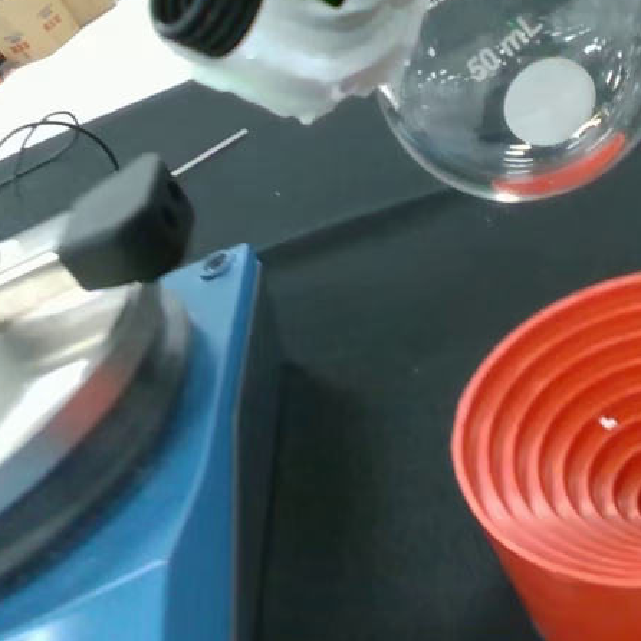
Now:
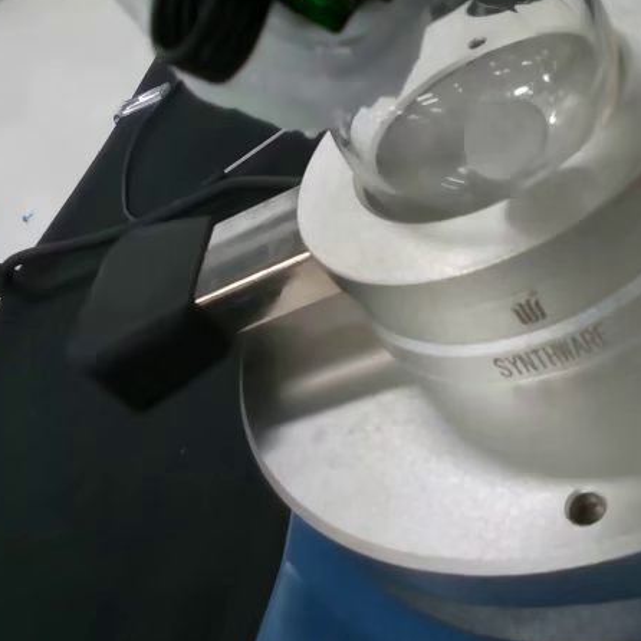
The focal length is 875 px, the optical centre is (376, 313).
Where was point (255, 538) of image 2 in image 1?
out of view
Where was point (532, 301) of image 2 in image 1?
out of view
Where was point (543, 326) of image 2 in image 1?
out of view
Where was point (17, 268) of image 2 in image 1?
out of view
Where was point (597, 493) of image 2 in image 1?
out of view
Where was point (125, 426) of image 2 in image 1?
out of view
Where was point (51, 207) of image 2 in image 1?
out of view
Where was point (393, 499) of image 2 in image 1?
out of view
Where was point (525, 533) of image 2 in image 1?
out of view
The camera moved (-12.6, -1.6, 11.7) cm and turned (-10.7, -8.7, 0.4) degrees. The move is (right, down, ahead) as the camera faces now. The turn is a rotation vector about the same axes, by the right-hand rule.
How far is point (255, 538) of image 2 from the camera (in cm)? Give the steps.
Match in image 1: out of view, so can't triangulate
Depth: about 28.7 cm
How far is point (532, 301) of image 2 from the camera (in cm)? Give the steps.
Match in image 1: out of view, so can't triangulate
Depth: about 13.3 cm
